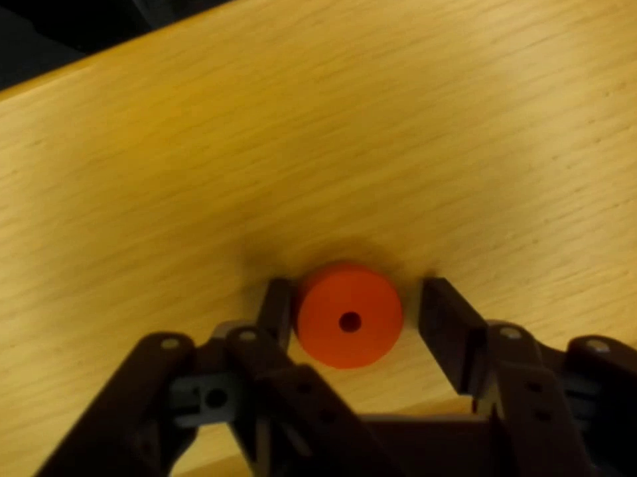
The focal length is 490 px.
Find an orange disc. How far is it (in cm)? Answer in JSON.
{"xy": [350, 318], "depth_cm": 16.4}
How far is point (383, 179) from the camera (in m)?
0.16
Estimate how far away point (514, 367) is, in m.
0.10
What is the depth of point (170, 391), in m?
0.10
